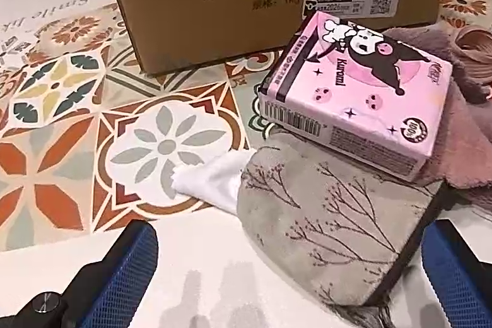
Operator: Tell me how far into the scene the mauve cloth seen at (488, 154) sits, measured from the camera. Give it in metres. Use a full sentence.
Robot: The z-distance from the camera to the mauve cloth seen at (488, 154) is 0.154 m.
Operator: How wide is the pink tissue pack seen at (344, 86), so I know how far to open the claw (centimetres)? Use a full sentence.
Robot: The pink tissue pack seen at (344, 86) is roughly 6.8 cm across.
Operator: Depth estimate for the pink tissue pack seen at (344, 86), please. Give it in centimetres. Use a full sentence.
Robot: The estimated depth of the pink tissue pack seen at (344, 86) from the camera is 14.9 cm.
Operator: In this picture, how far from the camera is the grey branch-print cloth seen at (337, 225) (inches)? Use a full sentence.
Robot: In camera coordinates, the grey branch-print cloth seen at (337, 225) has a depth of 5.8 in.
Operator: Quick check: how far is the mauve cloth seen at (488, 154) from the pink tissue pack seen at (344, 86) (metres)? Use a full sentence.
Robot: The distance separating the mauve cloth seen at (488, 154) and the pink tissue pack seen at (344, 86) is roughly 0.072 m.
